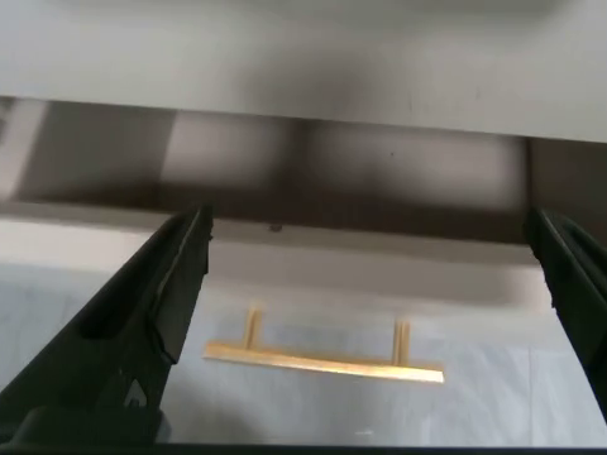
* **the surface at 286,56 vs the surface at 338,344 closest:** the surface at 286,56
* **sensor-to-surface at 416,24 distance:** 15cm
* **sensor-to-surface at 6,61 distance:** 19cm
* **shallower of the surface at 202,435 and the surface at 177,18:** the surface at 177,18
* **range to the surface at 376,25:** 15cm
